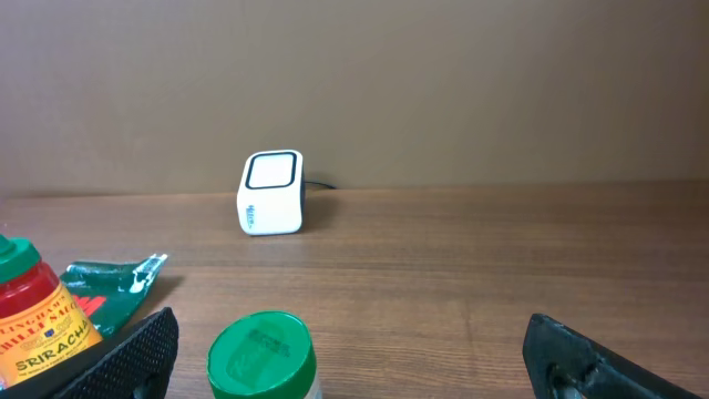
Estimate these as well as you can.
Query: Scanning the picture left to right like English text, which would you reach first, the green ribbed lid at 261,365 or the bottle at 48,331?
A. the green ribbed lid
B. the bottle
Result: B.
Query: If every pixel's x is replaced by image width minus x, does the green ribbed lid then sit to the right or left of the bottle at 48,331?
A. left
B. right
Result: A.
